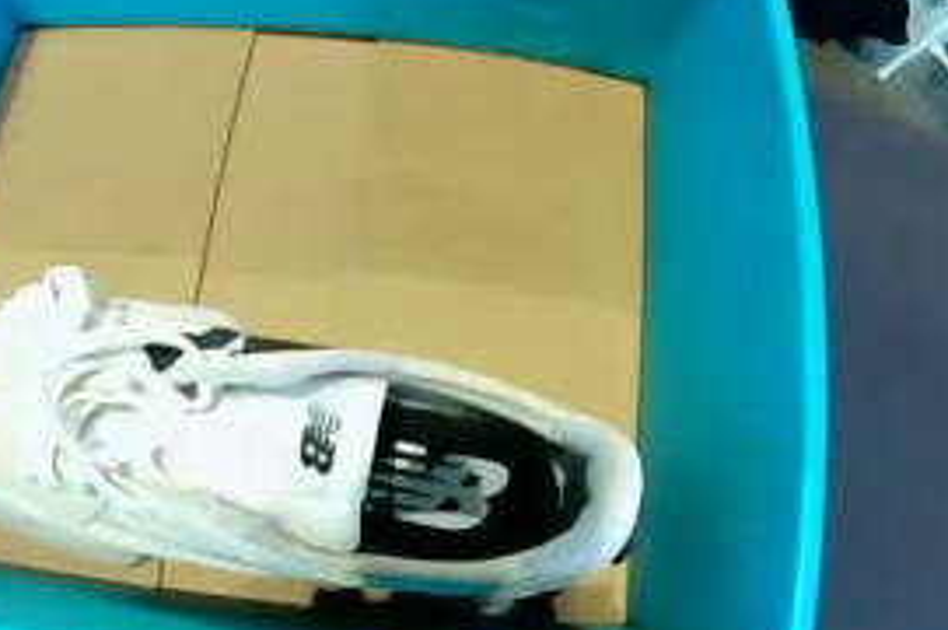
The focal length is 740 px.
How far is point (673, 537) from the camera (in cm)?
29.1
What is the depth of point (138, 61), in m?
0.328
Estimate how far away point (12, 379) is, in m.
0.234
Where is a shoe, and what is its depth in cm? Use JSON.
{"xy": [117, 428], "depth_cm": 22.4}
